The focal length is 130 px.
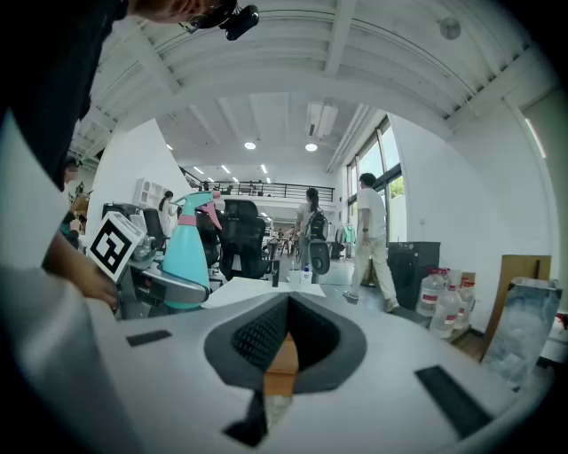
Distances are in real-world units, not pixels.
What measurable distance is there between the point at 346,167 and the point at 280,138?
3.136 m

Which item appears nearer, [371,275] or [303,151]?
[371,275]

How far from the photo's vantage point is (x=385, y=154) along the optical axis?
3.091 m

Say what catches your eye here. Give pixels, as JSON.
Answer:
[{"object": "bottle", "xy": [188, 256]}]

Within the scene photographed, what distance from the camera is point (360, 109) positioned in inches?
109.63

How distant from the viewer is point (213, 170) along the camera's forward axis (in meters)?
5.765

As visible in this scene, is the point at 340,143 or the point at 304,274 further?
the point at 340,143

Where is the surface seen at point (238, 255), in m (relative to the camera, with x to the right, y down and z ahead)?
(-0.486, 0.296, 1.234)

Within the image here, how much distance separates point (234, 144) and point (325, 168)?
430.9cm

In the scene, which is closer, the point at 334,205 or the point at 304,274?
the point at 304,274

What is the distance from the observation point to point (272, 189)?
609.2 cm

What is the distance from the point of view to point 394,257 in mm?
1727

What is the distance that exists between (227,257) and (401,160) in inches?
138.41

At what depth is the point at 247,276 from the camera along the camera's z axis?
1.288 meters

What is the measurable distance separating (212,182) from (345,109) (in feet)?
20.791

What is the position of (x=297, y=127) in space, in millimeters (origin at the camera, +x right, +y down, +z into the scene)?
(350, -3726, 4407)

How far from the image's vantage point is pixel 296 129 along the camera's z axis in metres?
4.500

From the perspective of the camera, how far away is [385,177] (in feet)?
10.013
